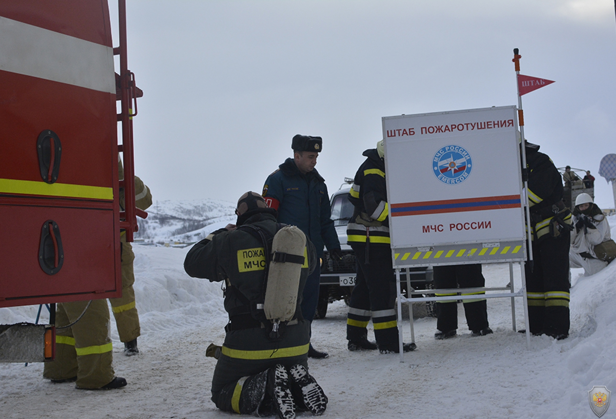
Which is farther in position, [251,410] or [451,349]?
[451,349]

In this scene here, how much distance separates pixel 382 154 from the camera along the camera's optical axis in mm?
5777

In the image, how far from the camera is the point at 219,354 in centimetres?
408

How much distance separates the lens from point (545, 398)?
3.69 metres

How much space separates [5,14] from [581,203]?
347 inches

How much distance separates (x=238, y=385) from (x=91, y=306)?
174cm

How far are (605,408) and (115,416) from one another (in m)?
3.15

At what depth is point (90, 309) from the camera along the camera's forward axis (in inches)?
190

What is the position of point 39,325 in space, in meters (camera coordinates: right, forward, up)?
(-1.48, 3.13, -0.64)

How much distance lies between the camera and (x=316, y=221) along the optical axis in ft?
19.9

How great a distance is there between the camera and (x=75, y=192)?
125 inches

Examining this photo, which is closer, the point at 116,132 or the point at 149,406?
the point at 116,132

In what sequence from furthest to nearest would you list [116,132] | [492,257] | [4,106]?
[492,257], [116,132], [4,106]

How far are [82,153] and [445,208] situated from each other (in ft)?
10.5

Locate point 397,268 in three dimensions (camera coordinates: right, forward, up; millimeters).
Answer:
(825, 5258, -542)

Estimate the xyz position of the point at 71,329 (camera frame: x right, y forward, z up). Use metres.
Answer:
(-2.11, 5.08, -1.07)

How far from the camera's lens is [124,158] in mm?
3785

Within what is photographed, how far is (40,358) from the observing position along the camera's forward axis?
3078 mm

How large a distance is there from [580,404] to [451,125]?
2650mm

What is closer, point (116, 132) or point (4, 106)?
point (4, 106)

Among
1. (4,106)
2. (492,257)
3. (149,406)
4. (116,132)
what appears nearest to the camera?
(4,106)

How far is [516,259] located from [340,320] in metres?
4.20

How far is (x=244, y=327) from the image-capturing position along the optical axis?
3.88 m
